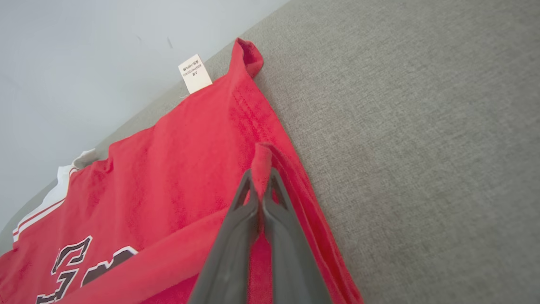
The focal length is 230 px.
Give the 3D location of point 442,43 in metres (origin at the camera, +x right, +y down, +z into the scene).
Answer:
(0.100, -0.063, 0.136)

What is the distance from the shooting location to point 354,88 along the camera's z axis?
0.149 meters

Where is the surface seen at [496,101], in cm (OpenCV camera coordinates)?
(10.6, -2.4, 10.7)

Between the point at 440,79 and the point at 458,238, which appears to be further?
the point at 440,79

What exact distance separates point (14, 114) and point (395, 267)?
2.237 ft

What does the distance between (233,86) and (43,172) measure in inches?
26.84

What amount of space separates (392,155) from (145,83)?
482 mm

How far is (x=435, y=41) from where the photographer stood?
139 mm

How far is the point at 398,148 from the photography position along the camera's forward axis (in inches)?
4.65

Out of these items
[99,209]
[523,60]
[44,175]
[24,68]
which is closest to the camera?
[523,60]

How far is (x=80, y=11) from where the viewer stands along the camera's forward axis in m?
0.359

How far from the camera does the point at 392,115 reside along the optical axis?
12.8cm

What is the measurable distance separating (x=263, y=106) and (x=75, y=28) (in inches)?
15.99

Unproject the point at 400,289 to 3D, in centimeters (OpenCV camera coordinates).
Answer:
(5.4, 5.7, 9.2)

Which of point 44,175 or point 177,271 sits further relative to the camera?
point 44,175

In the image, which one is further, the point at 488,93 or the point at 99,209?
the point at 99,209

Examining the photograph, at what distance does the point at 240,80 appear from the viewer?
0.179 m

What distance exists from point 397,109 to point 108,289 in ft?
0.690

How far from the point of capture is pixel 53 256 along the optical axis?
0.231 metres

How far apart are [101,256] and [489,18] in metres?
0.319

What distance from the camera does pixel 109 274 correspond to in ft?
0.487

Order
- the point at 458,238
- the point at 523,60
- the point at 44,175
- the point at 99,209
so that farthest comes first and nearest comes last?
the point at 44,175 > the point at 99,209 > the point at 523,60 > the point at 458,238

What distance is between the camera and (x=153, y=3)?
14.63 inches
